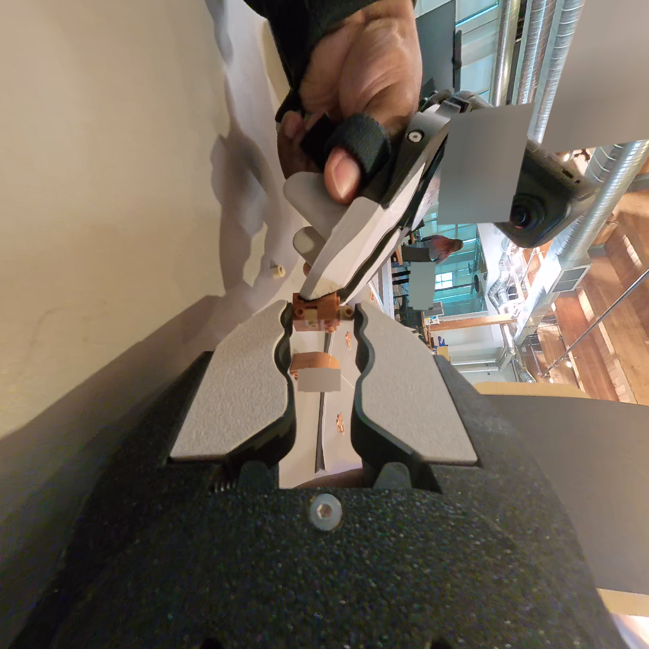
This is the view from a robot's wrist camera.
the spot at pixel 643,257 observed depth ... 289 cm
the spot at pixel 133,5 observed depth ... 12 cm
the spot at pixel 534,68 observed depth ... 390 cm
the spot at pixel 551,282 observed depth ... 401 cm
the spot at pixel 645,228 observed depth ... 294 cm
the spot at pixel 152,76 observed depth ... 13 cm
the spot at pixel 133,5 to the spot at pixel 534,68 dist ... 602 cm
